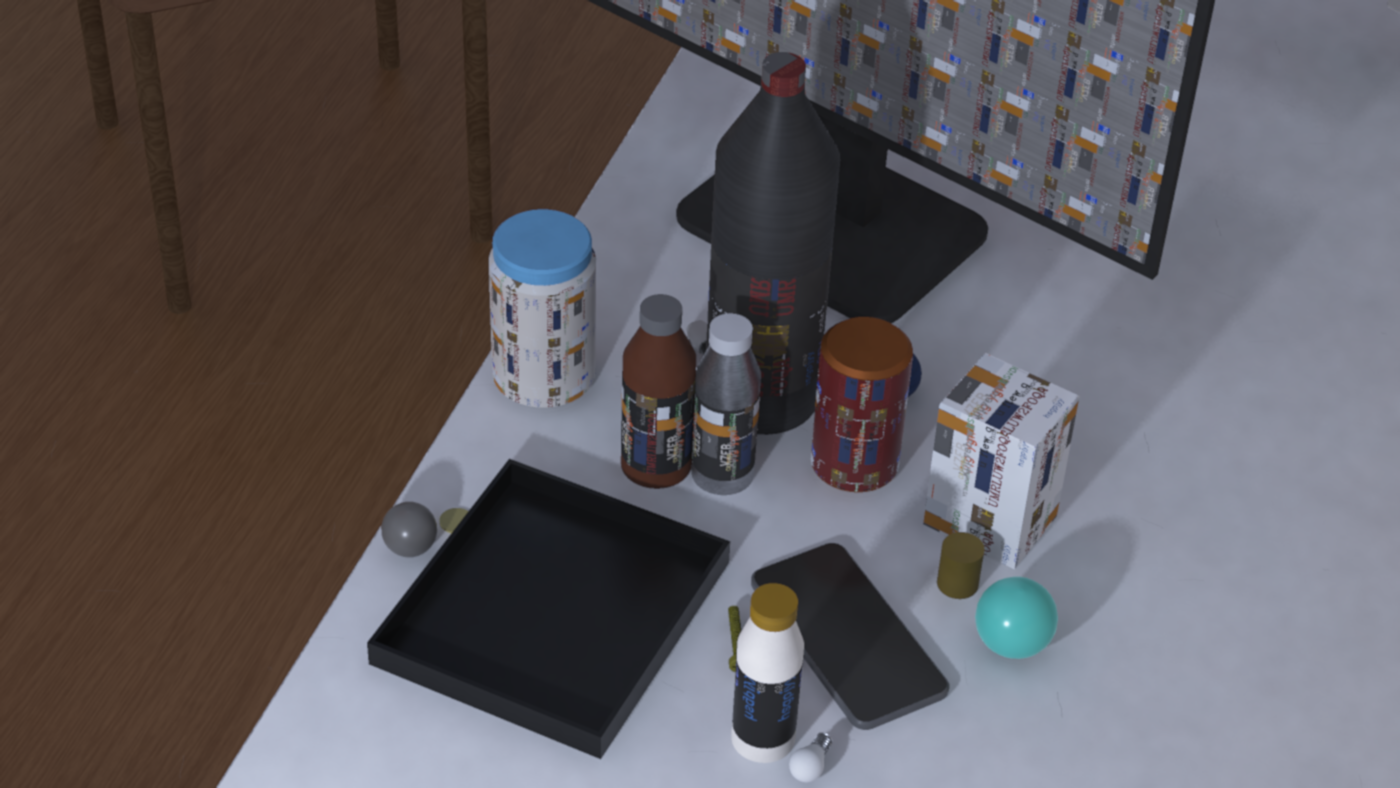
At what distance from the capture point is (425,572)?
1778 millimetres

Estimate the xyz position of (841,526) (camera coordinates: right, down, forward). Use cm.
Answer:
(10.3, 9.7, 185.6)

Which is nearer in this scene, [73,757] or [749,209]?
[749,209]

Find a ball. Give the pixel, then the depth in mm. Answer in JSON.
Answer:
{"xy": [1016, 617], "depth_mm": 1731}

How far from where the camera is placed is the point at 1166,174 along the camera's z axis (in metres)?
1.838

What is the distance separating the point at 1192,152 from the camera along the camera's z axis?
86.30 inches

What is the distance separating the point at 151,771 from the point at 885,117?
106.7cm

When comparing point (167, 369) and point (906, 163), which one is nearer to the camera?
point (906, 163)

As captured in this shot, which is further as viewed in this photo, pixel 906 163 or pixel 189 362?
pixel 189 362

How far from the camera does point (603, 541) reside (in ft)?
6.013

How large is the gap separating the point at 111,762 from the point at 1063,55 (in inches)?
49.90

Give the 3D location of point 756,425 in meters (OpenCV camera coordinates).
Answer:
(0.041, 0.023, 1.847)

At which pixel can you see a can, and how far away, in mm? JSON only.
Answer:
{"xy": [861, 404], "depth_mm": 1814}

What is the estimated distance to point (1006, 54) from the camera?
1873mm

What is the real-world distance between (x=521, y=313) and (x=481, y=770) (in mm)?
358

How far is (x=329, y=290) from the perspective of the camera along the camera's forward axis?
3076 mm

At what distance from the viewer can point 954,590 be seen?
1803 mm

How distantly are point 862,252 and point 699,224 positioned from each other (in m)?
0.136

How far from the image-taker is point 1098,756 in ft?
5.609
